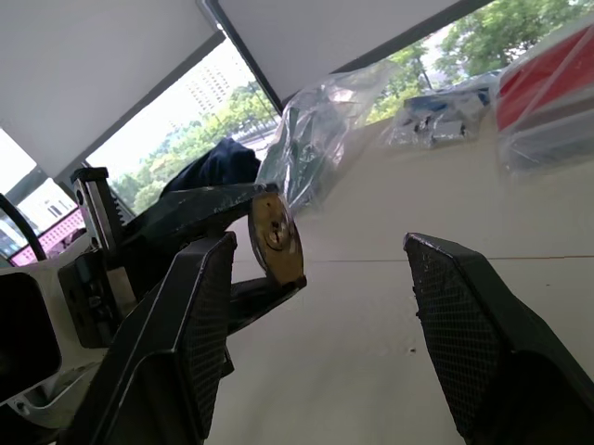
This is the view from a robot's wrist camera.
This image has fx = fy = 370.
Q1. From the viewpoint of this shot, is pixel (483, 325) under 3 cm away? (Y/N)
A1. N.

